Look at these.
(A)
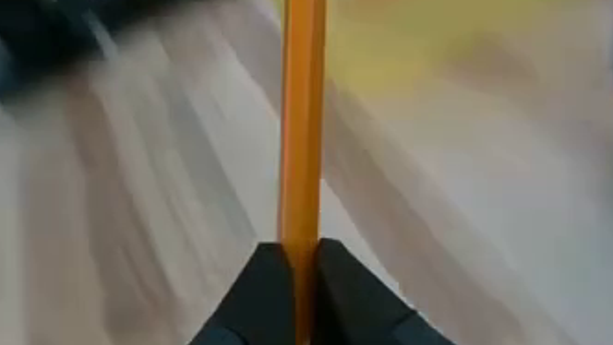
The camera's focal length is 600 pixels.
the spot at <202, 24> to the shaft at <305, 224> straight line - 0.389 m.
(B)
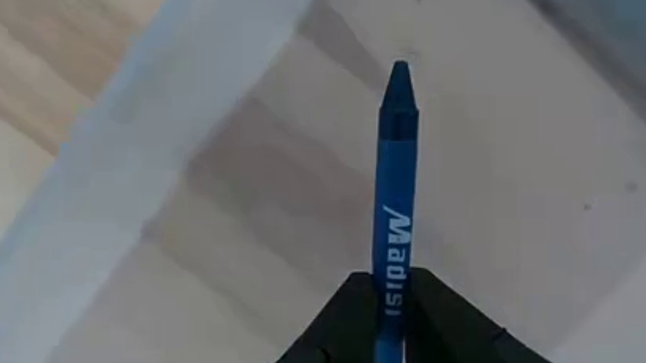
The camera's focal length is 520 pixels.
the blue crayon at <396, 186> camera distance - 0.092 m.
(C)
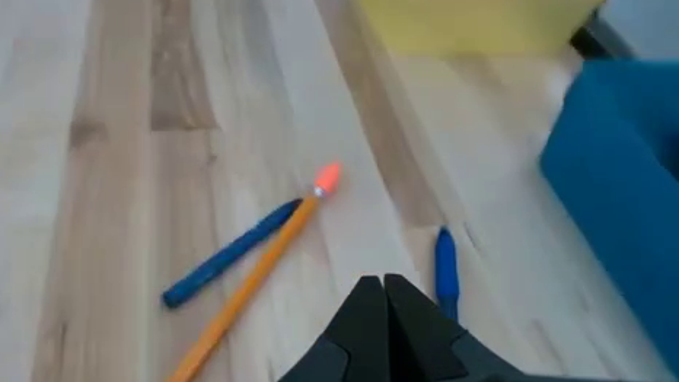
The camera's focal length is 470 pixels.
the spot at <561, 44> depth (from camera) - 0.412 m.
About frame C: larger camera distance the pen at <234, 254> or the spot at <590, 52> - The spot at <590, 52>.
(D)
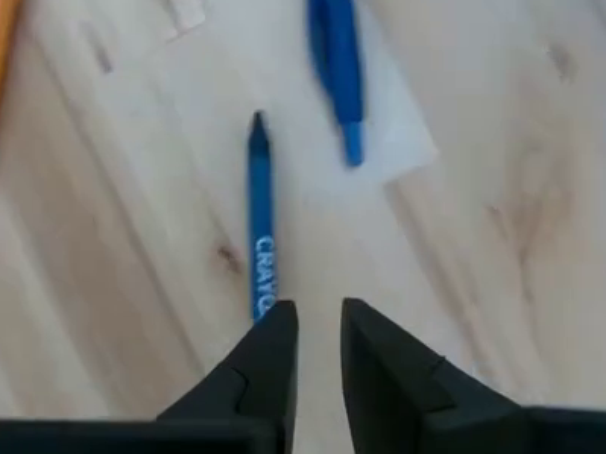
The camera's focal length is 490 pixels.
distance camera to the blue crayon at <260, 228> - 0.149 m.
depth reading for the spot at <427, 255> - 0.153 m.
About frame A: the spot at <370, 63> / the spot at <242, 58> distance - 0.105 m.
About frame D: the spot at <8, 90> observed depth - 0.149 m.
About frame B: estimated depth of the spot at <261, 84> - 0.127 m.
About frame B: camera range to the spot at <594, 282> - 0.138 m.
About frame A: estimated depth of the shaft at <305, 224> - 0.098 m.
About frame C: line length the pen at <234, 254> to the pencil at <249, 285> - 0.019 m.
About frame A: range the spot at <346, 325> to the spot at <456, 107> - 0.269 m.
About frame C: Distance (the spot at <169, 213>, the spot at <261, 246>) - 0.051 m.
